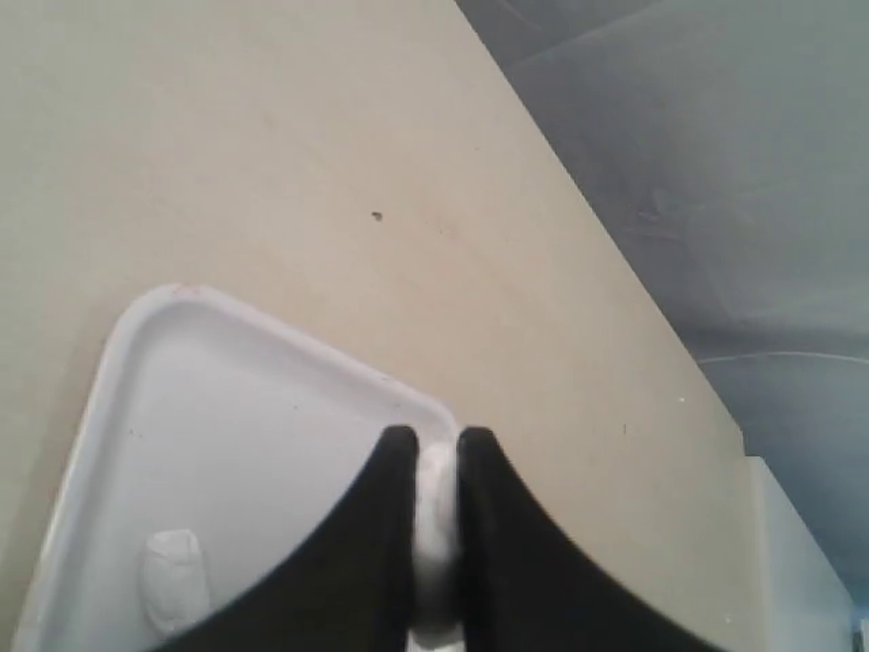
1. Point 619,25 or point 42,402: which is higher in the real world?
point 619,25
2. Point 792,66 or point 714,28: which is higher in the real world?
point 792,66
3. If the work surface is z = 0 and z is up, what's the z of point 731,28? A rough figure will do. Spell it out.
fourteen centimetres
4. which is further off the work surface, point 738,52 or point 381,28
point 738,52
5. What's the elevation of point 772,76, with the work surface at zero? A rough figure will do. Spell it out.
sixteen centimetres
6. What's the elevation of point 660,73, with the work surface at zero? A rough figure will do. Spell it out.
seven centimetres
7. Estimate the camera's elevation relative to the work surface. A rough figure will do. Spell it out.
nineteen centimetres
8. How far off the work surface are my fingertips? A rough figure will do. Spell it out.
twelve centimetres
